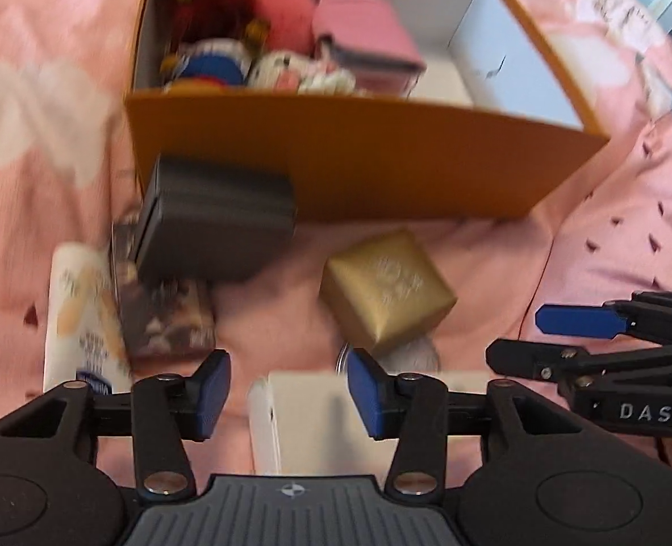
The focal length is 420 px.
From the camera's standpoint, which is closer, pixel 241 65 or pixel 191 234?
pixel 191 234

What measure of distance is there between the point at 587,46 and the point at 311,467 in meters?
0.45

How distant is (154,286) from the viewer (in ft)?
0.79

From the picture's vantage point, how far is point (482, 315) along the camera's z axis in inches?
11.55

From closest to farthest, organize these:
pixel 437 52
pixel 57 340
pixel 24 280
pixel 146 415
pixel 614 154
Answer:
1. pixel 146 415
2. pixel 57 340
3. pixel 24 280
4. pixel 614 154
5. pixel 437 52

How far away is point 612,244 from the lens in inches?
11.02

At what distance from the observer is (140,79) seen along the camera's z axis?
0.18 metres

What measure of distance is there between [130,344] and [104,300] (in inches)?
1.18

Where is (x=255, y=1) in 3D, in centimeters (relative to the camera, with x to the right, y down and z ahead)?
(-5.5, -20.2, 26.5)

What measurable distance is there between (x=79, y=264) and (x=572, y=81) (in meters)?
0.36

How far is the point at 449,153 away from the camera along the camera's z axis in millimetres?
232

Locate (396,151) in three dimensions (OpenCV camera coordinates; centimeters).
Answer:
(3.4, -6.6, 22.4)

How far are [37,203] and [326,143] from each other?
171 millimetres

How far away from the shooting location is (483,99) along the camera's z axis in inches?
14.46

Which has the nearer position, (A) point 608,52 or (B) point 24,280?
(B) point 24,280

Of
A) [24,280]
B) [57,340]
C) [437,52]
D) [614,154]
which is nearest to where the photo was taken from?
[57,340]

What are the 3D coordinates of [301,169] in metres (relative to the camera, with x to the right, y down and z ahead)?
(-0.018, -0.056, 0.225)

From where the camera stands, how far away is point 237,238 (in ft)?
0.69

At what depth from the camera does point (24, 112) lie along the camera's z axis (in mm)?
205

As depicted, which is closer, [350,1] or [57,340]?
[57,340]

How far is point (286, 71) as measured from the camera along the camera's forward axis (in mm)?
250

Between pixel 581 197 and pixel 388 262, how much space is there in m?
0.21

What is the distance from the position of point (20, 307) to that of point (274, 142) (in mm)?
166
